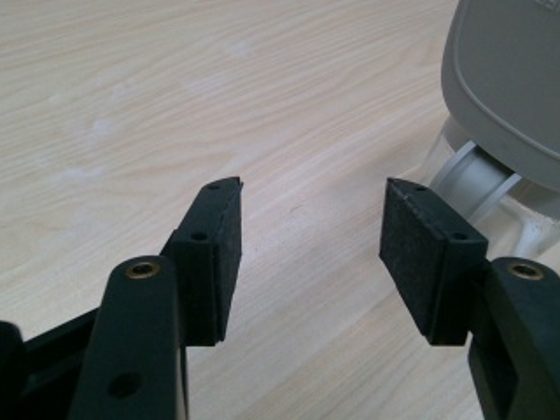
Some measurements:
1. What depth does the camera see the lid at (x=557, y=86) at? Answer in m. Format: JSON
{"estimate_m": 0.107}
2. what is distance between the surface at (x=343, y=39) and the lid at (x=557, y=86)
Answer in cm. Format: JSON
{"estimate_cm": 27.3}
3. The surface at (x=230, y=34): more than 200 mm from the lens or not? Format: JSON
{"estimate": true}
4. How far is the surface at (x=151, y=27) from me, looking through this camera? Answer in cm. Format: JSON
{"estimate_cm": 33.8}
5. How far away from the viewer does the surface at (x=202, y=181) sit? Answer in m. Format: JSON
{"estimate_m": 0.237}
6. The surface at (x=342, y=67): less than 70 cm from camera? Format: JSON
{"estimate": true}
